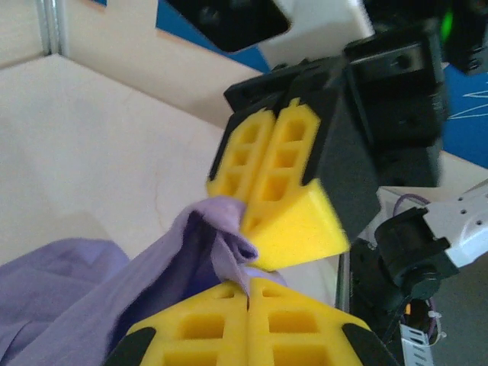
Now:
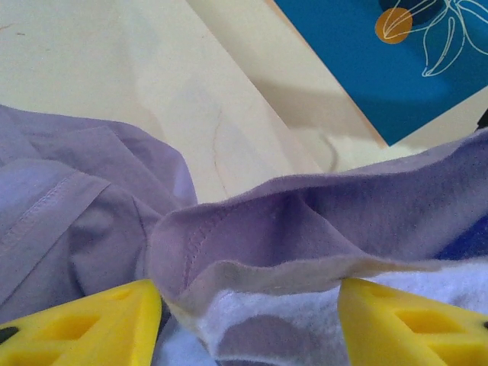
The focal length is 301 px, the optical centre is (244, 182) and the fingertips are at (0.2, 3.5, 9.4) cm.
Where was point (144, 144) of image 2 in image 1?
[77, 251]
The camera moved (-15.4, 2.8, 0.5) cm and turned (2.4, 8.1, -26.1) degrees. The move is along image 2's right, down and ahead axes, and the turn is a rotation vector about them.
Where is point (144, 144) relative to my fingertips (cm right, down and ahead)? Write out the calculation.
Match in image 1: (77, 251)
Lens distortion: small
Without the rotation = (77, 251) rotated by (-2.4, -8.1, 26.1) degrees = (-2, 172)
Shift in x = -2 − 144 = -146 px
Pixels from centre = -2 − 244 = -246 px
Depth = (focal length × move right − pixels from centre × move ahead) / shift = (301 × (-15.4) − (-246) × 0.5) / (-146) = (-4635.4 − (-123)) / (-146) = -4512.4 / (-146) = 30.9 cm
Right of the camera = (x − centre x) × depth / focal length = (144 − 244) × 30.9 / 301 = -10.3 cm
Down from the camera = (y − centre y) × depth / focal length = (144 − 182) × 30.9 / 301 = -3.9 cm
From the fingertips = (right, down, depth) − fingertips = (-10.3, -3.9, 30.9) − (0.2, 3.5, 9.4) = (-10.5, -7.4, 21.5) cm
Is that point where the fingertips would close? no
